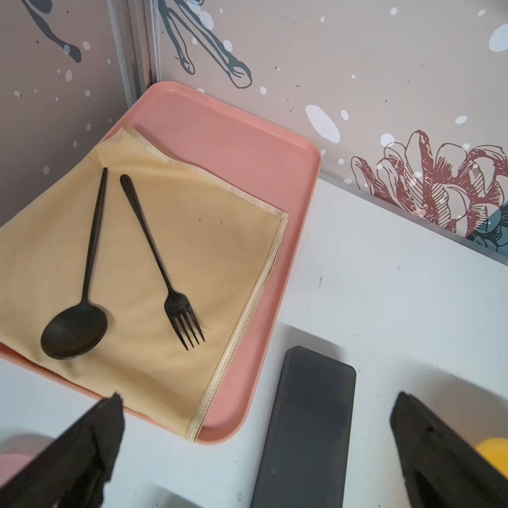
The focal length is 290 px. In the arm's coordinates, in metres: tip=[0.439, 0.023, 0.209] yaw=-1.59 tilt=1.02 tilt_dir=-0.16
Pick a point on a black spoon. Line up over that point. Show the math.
Black spoon: at (76, 330)
Where the gripper would land: (211, 420)
Offset right in the image ≈ -0.124 m
Offset up in the image ≈ 0.064 m
Image right, in the arm's axes = (cos(yaw), sin(yaw)) = (cos(-1.59), sin(-1.59)) = (-0.019, -1.000)
Image up, in the arm's axes = (-sin(yaw), cos(yaw)) = (1.000, -0.019)
Move = offset right × image right + offset up × image up = -0.124 × (-0.019, -1.000) + 0.064 × (1.000, -0.019) = (0.066, 0.123) m
New position = tip + move = (0.439, 0.023) + (0.066, 0.123) = (0.505, 0.146) m
Distance to move = √(0.066² + 0.123²) = 0.140 m
Lined up before moving (within 0.02 m)? 0.140 ≥ 0.02, so no
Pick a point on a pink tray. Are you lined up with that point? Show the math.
Pink tray: at (265, 159)
Where the gripper would land: (211, 420)
Offset right in the image ≈ 0.050 m
Offset up in the image ≈ 0.302 m
Image right, in the arm's axes = (cos(yaw), sin(yaw)) = (cos(-1.59), sin(-1.59)) = (-0.019, -1.000)
Image up, in the arm's axes = (-sin(yaw), cos(yaw)) = (1.000, -0.019)
Move = offset right × image right + offset up × image up = 0.050 × (-0.019, -1.000) + 0.302 × (1.000, -0.019) = (0.301, -0.056) m
New position = tip + move = (0.439, 0.023) + (0.301, -0.056) = (0.740, -0.033) m
Distance to move = √(0.301² + (-0.056)²) = 0.306 m
Lined up (within 0.02 m)? 0.306 ≥ 0.02, so no
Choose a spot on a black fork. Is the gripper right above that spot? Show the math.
Black fork: at (176, 306)
Where the gripper would land: (211, 420)
Offset right in the image ≈ -0.044 m
Offset up in the image ≈ 0.092 m
Image right, in the arm's axes = (cos(yaw), sin(yaw)) = (cos(-1.59), sin(-1.59)) = (-0.019, -1.000)
Image up, in the arm's axes = (-sin(yaw), cos(yaw)) = (1.000, -0.019)
Move = offset right × image right + offset up × image up = -0.044 × (-0.019, -1.000) + 0.092 × (1.000, -0.019) = (0.093, 0.042) m
New position = tip + move = (0.439, 0.023) + (0.093, 0.042) = (0.532, 0.065) m
Distance to move = √(0.093² + 0.042²) = 0.102 m
Lined up (within 0.02 m)? 0.102 ≥ 0.02, so no
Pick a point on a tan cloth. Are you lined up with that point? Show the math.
Tan cloth: at (216, 231)
Where the gripper would land: (211, 420)
Offset right in the image ≈ -0.010 m
Offset up in the image ≈ 0.180 m
Image right, in the arm's axes = (cos(yaw), sin(yaw)) = (cos(-1.59), sin(-1.59)) = (-0.019, -1.000)
Image up, in the arm's axes = (-sin(yaw), cos(yaw)) = (1.000, -0.019)
Move = offset right × image right + offset up × image up = -0.010 × (-0.019, -1.000) + 0.180 × (1.000, -0.019) = (0.180, 0.007) m
New position = tip + move = (0.439, 0.023) + (0.180, 0.007) = (0.619, 0.030) m
Distance to move = √(0.180² + 0.007²) = 0.180 m
Lined up (within 0.02 m)? 0.180 ≥ 0.02, so no
